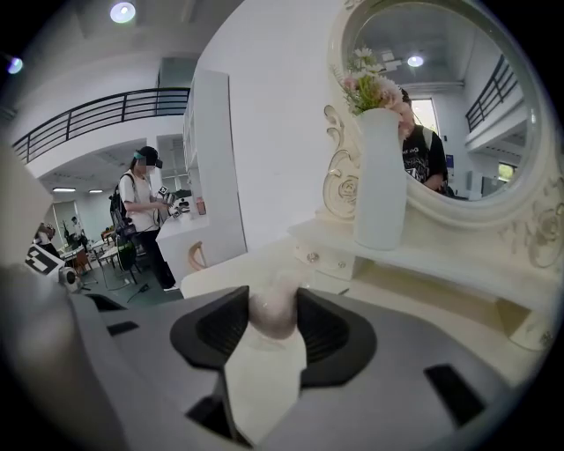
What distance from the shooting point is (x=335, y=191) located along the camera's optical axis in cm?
33.8

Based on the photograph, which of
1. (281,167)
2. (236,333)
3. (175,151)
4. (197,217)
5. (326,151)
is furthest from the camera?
(175,151)

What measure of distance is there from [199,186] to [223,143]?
0.64m

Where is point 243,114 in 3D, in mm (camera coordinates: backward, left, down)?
(-648, 199, -655)

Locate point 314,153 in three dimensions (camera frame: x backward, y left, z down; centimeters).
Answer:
(-38.9, -11.9, -22.9)

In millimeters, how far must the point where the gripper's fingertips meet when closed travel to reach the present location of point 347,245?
200

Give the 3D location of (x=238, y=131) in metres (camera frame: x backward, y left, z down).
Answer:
(-0.737, 0.249, -0.601)

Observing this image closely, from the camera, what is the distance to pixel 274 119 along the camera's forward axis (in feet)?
1.57

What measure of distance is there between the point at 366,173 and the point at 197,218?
1238mm

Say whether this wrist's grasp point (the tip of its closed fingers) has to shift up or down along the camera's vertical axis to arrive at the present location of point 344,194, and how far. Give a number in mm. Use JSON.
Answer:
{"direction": "up", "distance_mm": 132}

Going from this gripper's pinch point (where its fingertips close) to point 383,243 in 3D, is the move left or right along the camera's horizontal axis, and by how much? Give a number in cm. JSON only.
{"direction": "right", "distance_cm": 19.5}

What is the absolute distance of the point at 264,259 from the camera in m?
0.39

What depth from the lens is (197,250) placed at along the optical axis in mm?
789

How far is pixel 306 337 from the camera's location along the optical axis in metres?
0.08

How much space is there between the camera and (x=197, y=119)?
653 millimetres

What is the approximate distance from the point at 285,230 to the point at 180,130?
129.63 inches

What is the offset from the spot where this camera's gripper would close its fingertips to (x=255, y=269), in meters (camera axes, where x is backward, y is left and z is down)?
(-0.237, 0.052, 0.068)

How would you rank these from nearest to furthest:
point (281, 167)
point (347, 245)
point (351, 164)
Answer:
point (347, 245) < point (351, 164) < point (281, 167)

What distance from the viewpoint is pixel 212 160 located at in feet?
2.58

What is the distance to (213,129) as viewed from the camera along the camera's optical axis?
735mm

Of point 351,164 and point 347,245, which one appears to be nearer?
point 347,245

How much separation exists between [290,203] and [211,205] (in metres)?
0.59

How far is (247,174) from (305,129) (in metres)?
0.48

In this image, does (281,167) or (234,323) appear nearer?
(234,323)

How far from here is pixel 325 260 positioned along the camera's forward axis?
0.28m

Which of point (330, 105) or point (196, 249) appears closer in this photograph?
point (330, 105)

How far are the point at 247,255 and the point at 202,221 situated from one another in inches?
28.97
